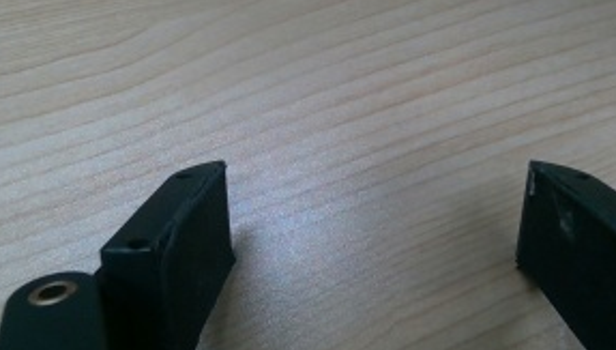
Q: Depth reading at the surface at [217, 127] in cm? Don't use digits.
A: Fifteen centimetres.
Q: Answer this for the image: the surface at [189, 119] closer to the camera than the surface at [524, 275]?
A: No.
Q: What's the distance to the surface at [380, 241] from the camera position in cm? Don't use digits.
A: Thirteen centimetres.
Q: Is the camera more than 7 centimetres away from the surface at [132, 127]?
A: Yes.
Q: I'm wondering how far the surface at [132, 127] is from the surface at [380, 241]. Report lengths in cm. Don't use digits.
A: Eight centimetres.
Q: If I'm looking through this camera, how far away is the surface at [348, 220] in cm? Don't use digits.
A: Thirteen centimetres.
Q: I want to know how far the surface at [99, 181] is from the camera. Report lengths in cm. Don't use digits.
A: Fourteen centimetres.
